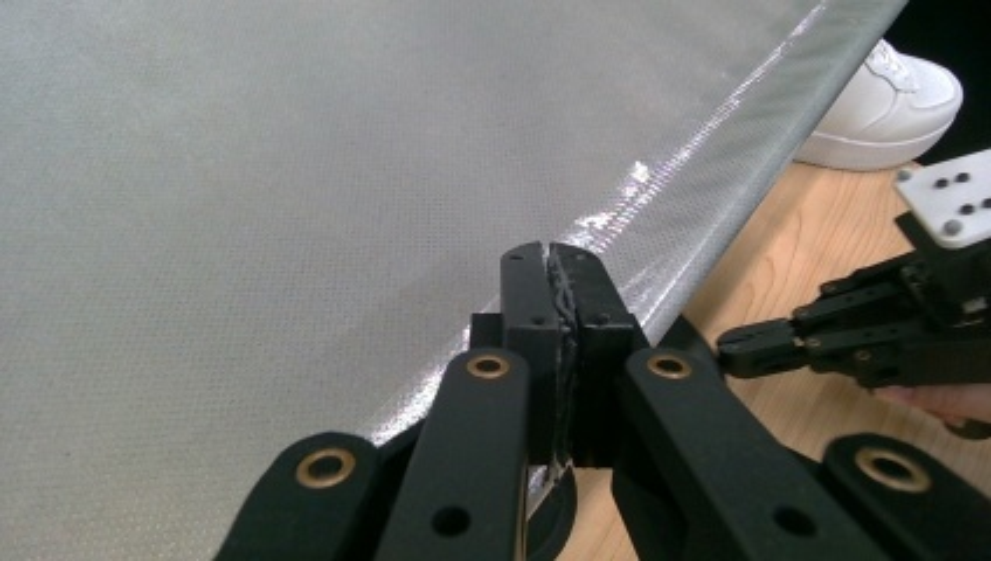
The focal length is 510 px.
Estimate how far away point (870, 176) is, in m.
0.449
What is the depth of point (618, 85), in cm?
18.2
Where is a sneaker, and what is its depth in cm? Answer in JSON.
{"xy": [886, 122], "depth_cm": 41.5}
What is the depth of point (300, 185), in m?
0.151
